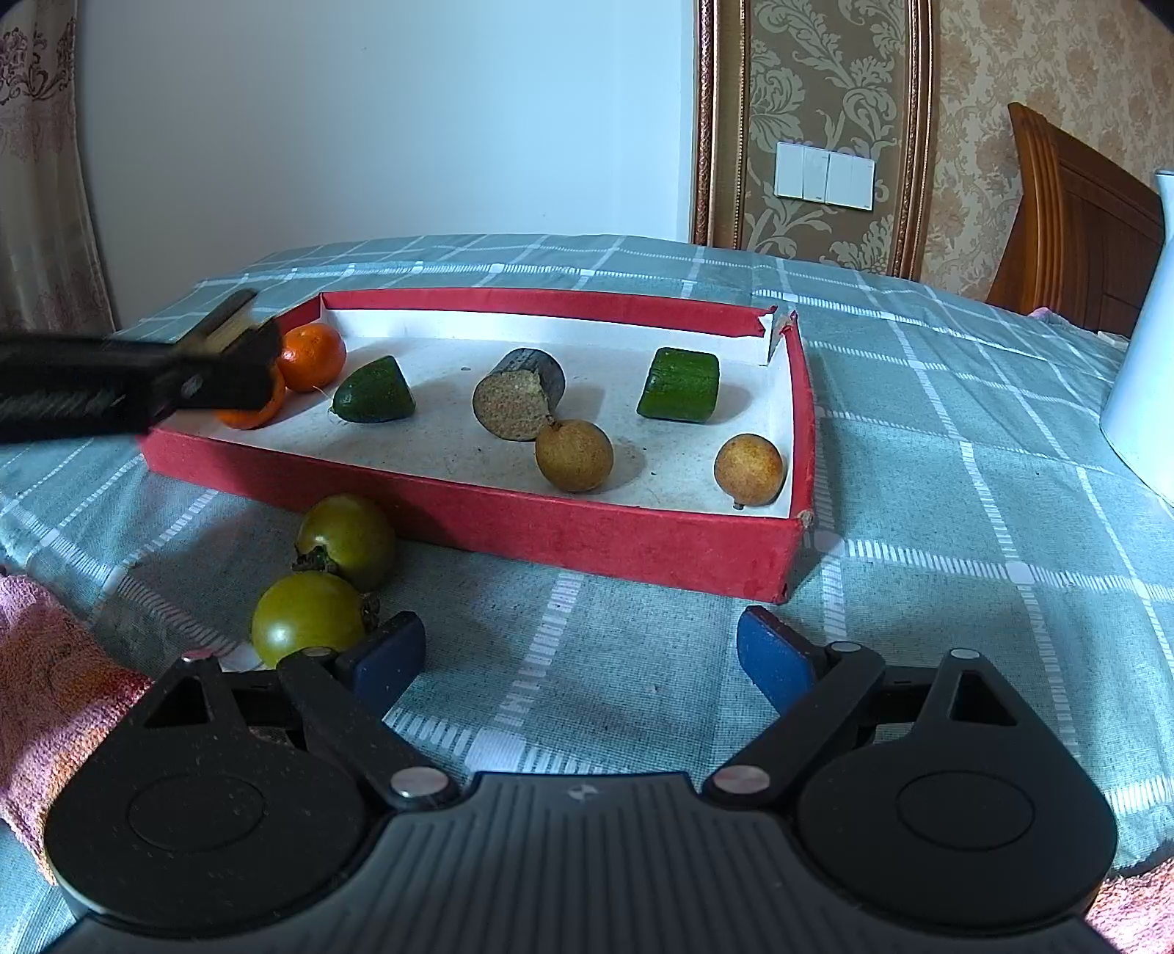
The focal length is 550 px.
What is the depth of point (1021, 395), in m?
0.30
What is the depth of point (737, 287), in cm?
44.1
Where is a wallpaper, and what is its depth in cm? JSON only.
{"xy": [825, 64], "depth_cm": 58.1}
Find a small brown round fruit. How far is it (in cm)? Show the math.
Location: (748, 468)
Edges: (729, 440), (772, 501)
Apparent span = sqrt((772 - 729)^2 + (501 - 440)^2) = 75 px
Actual span ≈ 2.7 cm
Distance from the camera = focal length * actual span / apparent span = 550 * 2.7 / 75 = 19.8 cm
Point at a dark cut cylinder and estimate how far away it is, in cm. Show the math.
Location: (523, 389)
Edges: (491, 432), (547, 354)
Apparent span = sqrt((547 - 491)^2 + (432 - 354)^2) = 96 px
Actual span ≈ 4.3 cm
Distance from the camera = focal length * actual span / apparent span = 550 * 4.3 / 96 = 24.6 cm
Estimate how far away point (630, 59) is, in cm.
66.3
